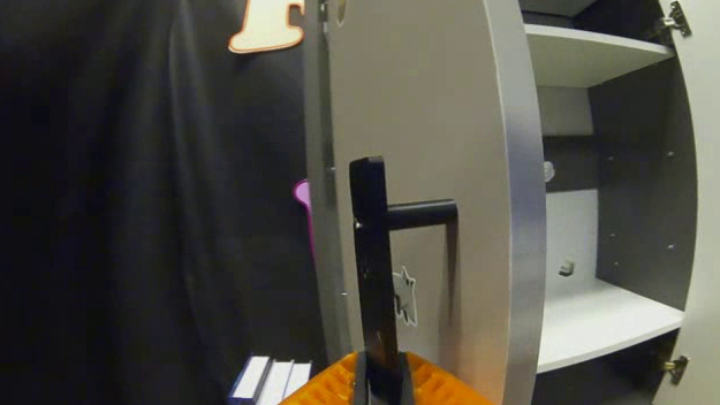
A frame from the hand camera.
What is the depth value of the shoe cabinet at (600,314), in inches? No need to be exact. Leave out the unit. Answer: 19
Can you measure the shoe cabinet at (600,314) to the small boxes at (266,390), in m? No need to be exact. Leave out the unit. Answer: 0.55
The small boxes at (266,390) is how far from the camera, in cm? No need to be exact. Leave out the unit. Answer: 49
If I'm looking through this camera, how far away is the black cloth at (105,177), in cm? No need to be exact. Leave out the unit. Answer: 54
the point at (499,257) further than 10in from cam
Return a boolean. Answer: false
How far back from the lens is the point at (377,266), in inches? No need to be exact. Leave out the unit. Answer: 4
